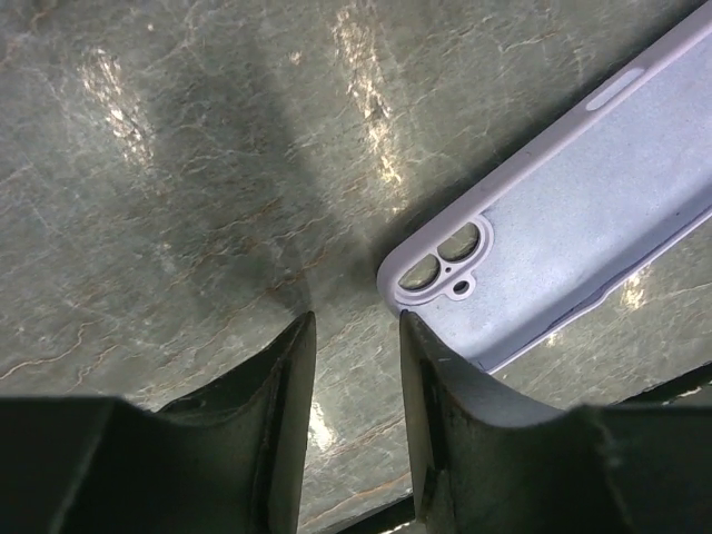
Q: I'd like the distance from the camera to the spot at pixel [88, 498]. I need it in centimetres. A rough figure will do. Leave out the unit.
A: 3
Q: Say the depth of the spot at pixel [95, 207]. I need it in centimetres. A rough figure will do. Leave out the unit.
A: 12
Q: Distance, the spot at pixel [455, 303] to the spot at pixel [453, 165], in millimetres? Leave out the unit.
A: 56
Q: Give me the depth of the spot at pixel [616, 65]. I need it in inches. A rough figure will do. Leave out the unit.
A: 5
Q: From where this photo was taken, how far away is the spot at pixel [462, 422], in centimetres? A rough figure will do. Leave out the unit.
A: 6
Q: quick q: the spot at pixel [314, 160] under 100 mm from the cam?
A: No.
